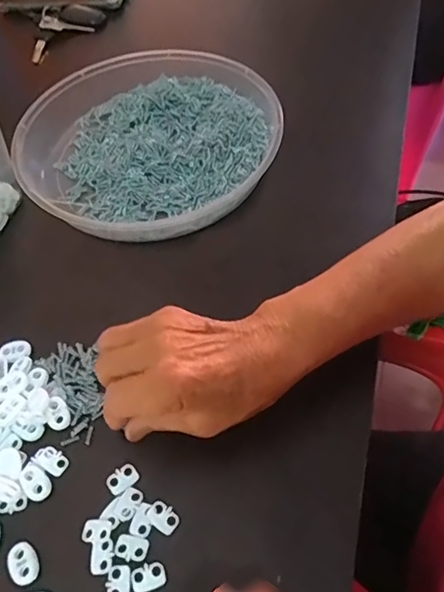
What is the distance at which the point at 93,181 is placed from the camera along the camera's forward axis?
0.466 m

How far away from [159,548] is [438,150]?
1493mm

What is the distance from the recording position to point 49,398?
343 mm

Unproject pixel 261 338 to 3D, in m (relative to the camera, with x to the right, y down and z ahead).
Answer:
(0.022, 0.024, 0.292)

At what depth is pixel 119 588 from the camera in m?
0.280

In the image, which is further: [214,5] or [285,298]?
[214,5]

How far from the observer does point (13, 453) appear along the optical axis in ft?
1.064

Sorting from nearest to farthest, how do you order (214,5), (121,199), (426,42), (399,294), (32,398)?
(399,294), (32,398), (121,199), (214,5), (426,42)

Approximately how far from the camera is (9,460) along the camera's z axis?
321 millimetres

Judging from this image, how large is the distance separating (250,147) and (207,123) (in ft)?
0.184

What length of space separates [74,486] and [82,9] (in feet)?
1.906

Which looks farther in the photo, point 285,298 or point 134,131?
point 134,131

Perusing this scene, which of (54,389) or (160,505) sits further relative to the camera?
(54,389)

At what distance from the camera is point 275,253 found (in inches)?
16.70

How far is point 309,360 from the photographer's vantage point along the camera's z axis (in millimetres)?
290

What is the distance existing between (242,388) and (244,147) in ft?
0.833

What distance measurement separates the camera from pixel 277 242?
42.9 cm

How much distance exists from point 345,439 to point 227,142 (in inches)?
10.94

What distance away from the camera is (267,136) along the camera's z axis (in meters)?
0.459

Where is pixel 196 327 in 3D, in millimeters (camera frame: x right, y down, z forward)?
(-15, 18, 295)

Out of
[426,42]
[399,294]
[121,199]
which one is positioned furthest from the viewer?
[426,42]

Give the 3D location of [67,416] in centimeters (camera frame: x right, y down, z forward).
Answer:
(-10.2, 8.0, 33.9)

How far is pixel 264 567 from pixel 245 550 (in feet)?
0.046
